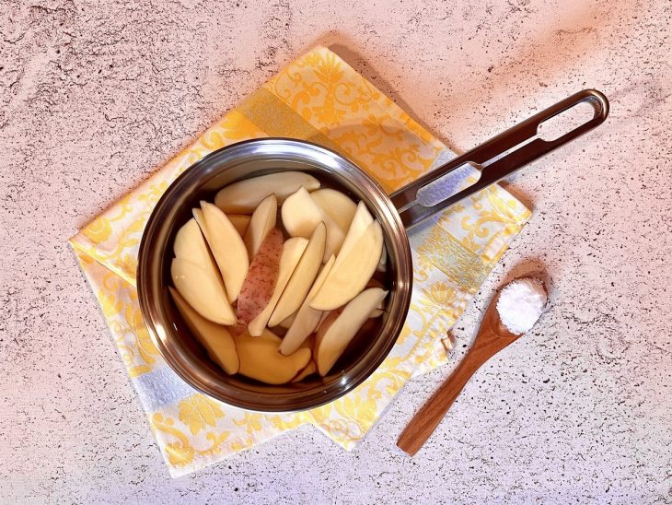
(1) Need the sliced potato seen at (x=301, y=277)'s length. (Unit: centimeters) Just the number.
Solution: 7.2
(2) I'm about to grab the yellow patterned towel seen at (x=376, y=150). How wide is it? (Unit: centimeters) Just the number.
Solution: 23.0
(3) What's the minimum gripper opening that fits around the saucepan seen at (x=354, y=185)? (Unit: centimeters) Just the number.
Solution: 16.3
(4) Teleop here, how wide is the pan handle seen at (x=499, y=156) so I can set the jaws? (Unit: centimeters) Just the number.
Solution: 2.7
